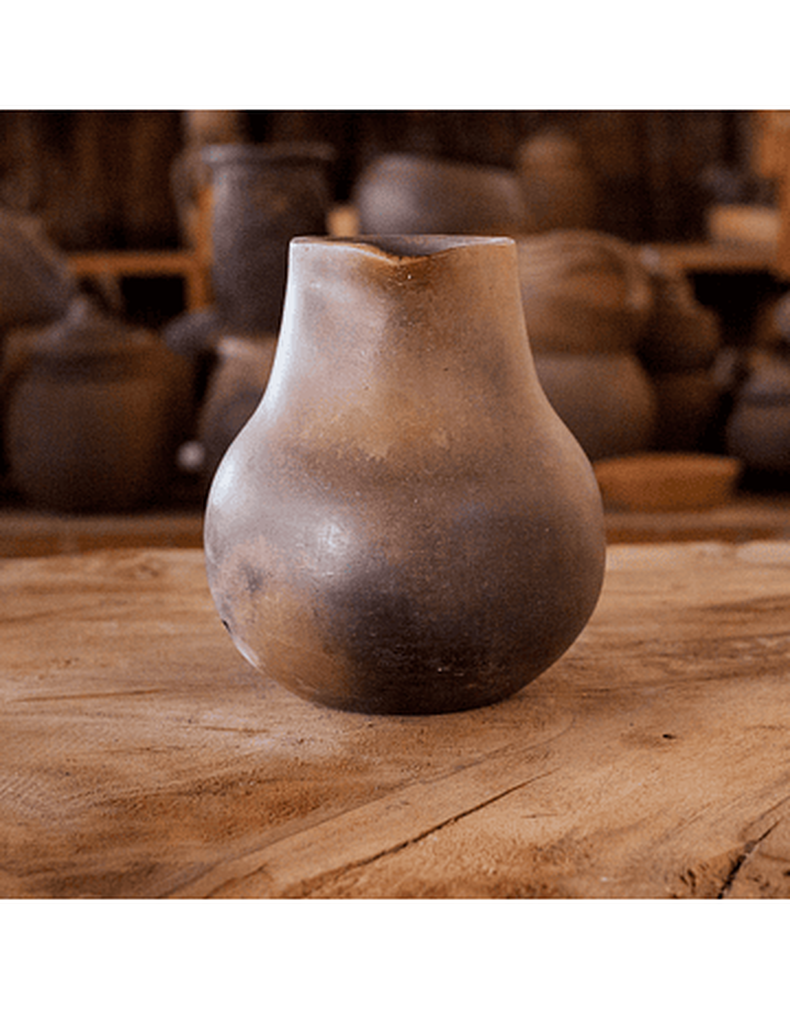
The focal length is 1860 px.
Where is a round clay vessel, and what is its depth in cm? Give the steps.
Position in the image: (402, 488)
Opposite edges: (402, 237), (407, 711)
Apparent size = sqrt((407 - 402)^2 + (711 - 237)^2) = 474 px
True size: about 22.0 cm
Distance from the camera = focal length * true size / apparent size = 1860 * 22.0 / 474 = 86.3 cm
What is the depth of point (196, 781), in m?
0.843
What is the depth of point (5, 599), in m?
1.098
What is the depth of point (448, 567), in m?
0.844
